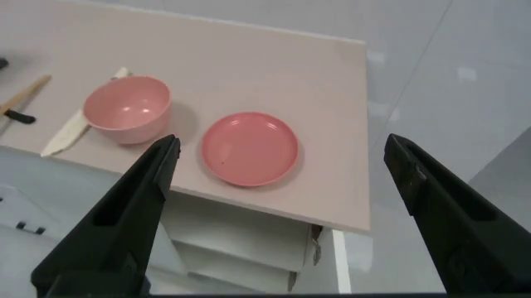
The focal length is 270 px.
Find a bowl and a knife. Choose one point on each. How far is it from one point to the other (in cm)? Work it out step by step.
Bowl: at (127, 108), depth: about 52.8 cm
Knife: at (66, 139), depth: about 49.2 cm
Gap in the image plane: about 11.3 cm
Depth gap = 52.8 - 49.2 = 3.6 cm
Distance = sqrt(gap in the image plane^2 + depth gap^2) = sqrt(11.3^2 + 3.6^2) = 11.9 cm
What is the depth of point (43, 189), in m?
0.68
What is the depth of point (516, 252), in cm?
6.5
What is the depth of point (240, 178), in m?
0.45
